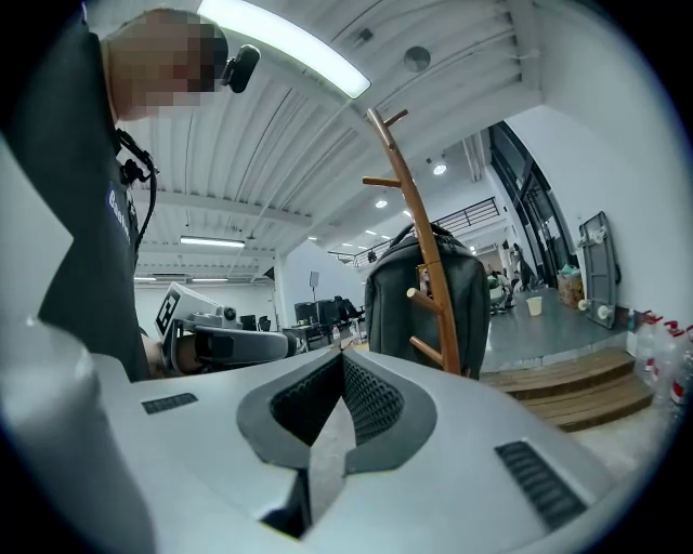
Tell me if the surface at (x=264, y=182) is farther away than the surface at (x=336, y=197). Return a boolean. False
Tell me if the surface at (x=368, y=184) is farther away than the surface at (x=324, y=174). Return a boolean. False
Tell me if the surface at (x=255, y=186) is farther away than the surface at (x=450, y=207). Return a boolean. False
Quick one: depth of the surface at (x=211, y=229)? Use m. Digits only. 2.58
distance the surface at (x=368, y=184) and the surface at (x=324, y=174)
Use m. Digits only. 2.10
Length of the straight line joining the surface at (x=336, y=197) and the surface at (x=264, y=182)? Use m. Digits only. 1.10
